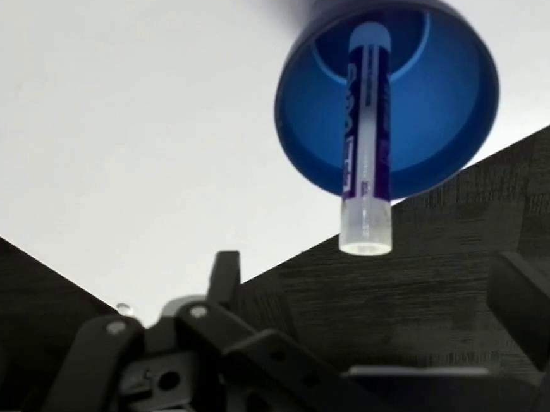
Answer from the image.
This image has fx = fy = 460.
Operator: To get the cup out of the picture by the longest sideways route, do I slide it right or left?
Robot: Left
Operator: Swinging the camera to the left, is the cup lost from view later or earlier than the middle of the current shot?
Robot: Earlier
